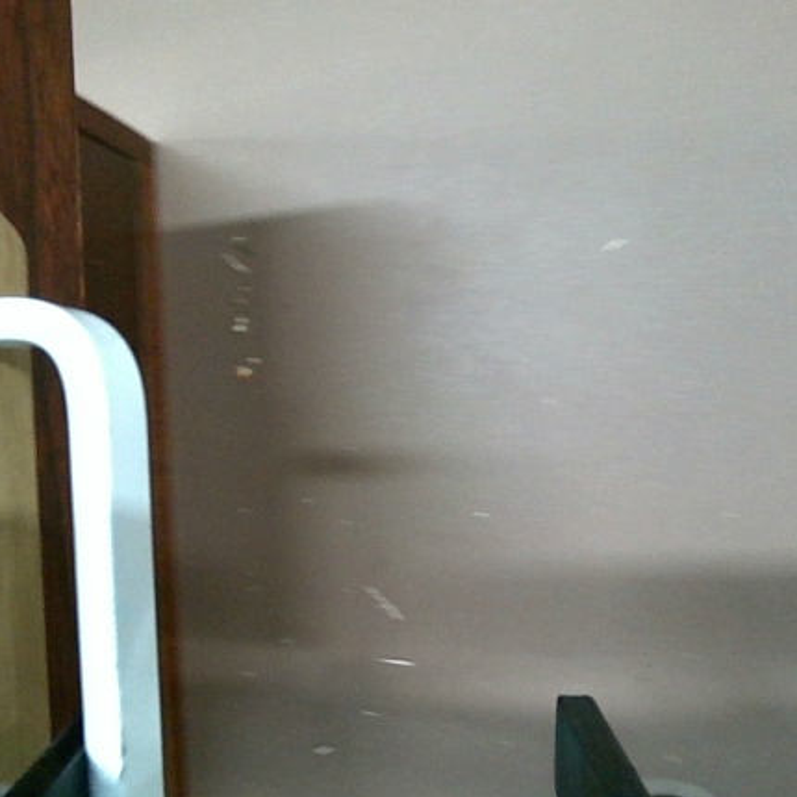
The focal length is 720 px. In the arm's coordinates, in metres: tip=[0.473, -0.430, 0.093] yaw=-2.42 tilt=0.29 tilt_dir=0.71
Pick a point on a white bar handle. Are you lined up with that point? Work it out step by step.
White bar handle: pixel (95, 362)
Spot straight below the gripper: (442, 600)
Error right in the picture ≈ -0.023 m
Error up in the picture ≈ 0.081 m
Picture right, in the arm's axes = (cos(yaw), sin(yaw)) = (cos(-2.42), sin(-2.42)) = (-0.751, -0.661)
Picture up, in the arm's axes = (-sin(yaw), cos(yaw)) = (0.661, -0.751)
Move = error right × picture right + error up × picture up = -0.023 × (-0.751, -0.661) + 0.081 × (0.661, -0.751) = (0.071, -0.046) m
Goal = tip + move = (0.473, -0.430) + (0.071, -0.046) = (0.544, -0.476) m
Distance to move = √(0.071² + (-0.046)²) = 0.085 m
Lined up (within 0.02 m)? 0.085 ≥ 0.02, so no
